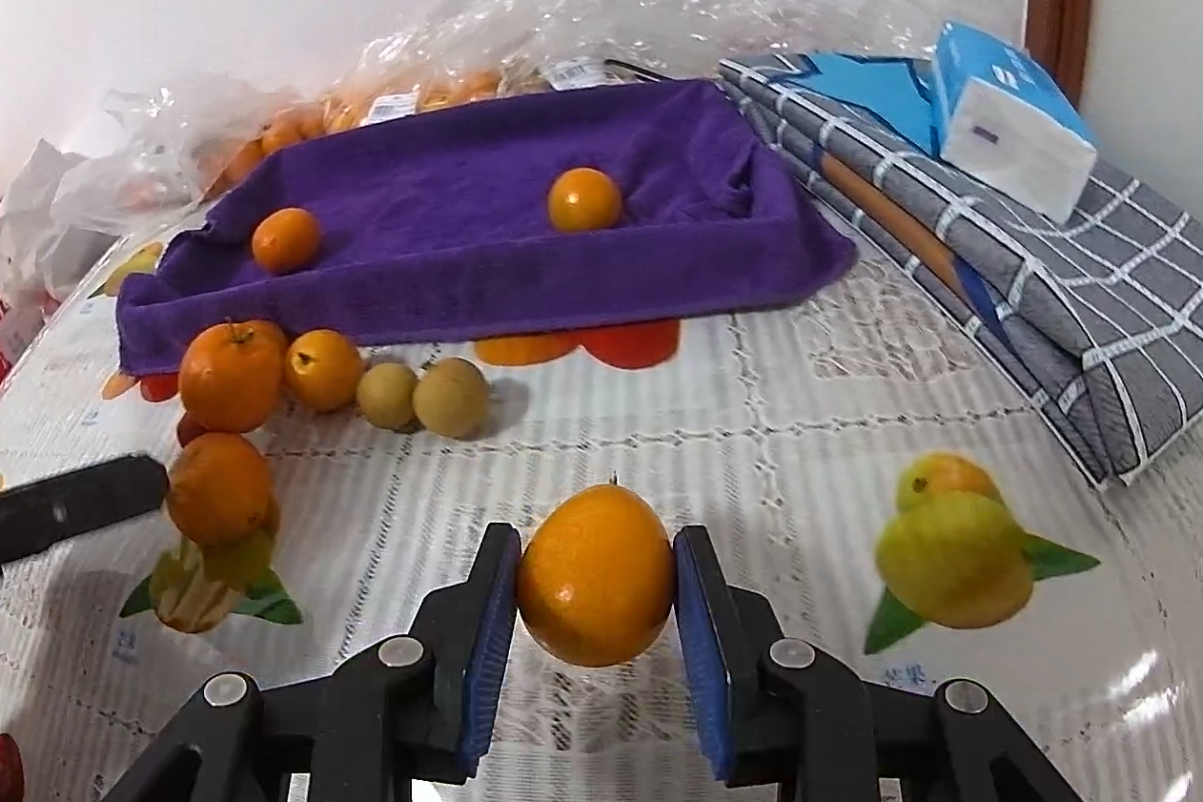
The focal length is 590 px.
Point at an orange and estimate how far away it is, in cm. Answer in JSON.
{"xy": [598, 567], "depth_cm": 10.4}
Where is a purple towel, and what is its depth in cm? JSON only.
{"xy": [481, 180], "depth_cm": 34.4}
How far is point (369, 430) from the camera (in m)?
0.21
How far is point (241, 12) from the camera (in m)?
0.43
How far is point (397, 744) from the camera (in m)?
0.06
